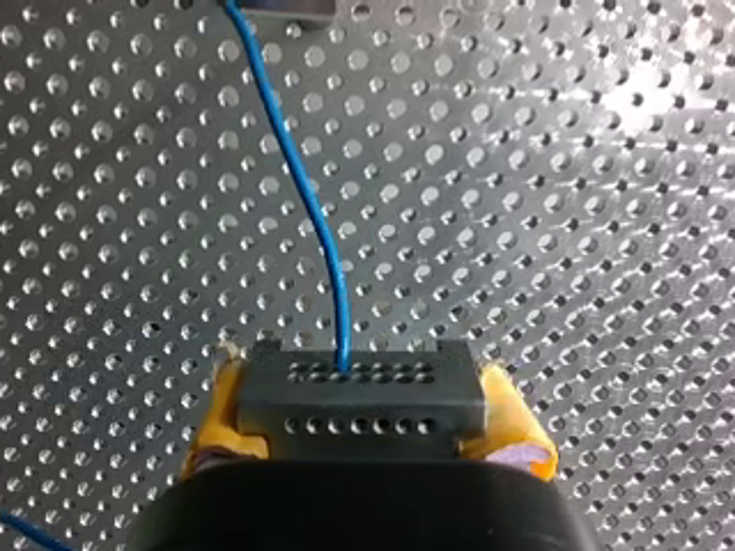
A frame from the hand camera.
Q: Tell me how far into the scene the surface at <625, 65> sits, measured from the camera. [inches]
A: 13 in.
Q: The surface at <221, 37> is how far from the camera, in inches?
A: 13 in.
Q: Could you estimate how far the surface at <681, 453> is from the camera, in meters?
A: 0.39 m.
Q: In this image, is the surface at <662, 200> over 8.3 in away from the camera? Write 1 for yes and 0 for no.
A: 1
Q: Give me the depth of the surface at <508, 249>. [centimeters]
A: 35 cm.
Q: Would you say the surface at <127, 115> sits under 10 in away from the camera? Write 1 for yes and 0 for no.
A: 0
